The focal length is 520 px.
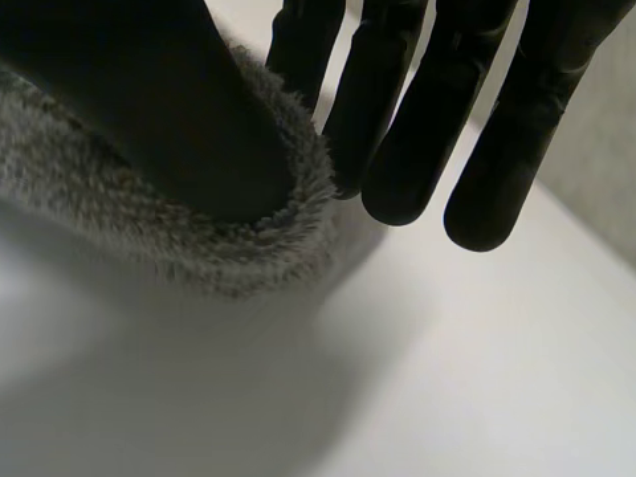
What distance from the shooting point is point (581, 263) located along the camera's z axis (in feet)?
1.731

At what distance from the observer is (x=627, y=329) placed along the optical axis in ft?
1.600

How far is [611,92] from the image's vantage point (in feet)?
1.863

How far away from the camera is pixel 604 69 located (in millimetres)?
567

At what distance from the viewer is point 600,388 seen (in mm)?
403

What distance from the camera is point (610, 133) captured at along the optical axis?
0.576m

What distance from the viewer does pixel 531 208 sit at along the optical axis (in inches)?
21.74

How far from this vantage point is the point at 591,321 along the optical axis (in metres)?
0.463

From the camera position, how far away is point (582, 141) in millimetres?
593
